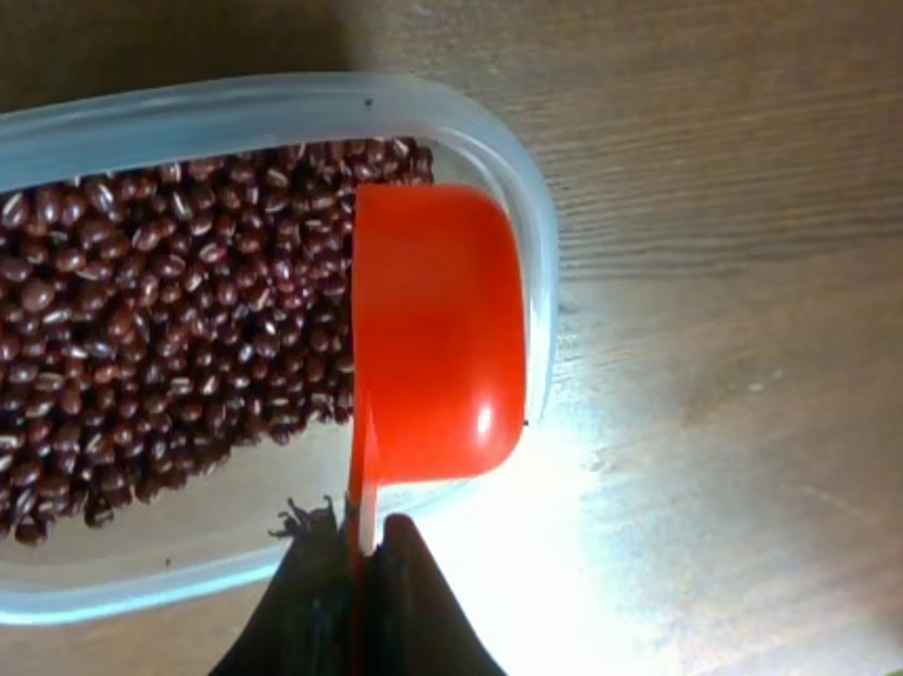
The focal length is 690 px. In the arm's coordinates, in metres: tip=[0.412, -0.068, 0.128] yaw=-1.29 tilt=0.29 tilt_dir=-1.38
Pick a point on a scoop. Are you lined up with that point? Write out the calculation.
Scoop: at (440, 316)
Going straight down, the gripper lands at: (267, 273)
Offset right in the image ≈ 0.019 m
Offset up in the image ≈ 0.022 m (measured parallel to the ground, though from here the point appears below the landing spot)
Image right, in the arm's axes = (cos(yaw), sin(yaw)) = (cos(-1.29), sin(-1.29)) = (0.277, -0.961)
Image up, in the arm's axes = (-sin(yaw), cos(yaw)) = (0.961, 0.277)
Move = offset right × image right + offset up × image up = 0.019 × (0.277, -0.961) + 0.022 × (0.961, 0.277) = (0.026, -0.012) m
Target = tip + move = (0.412, -0.068) + (0.026, -0.012) = (0.438, -0.080) m
Length of the move = √(0.026² + (-0.012)²) = 0.029 m
Lined up (within 0.02 m)? 0.029 ≥ 0.02, so no
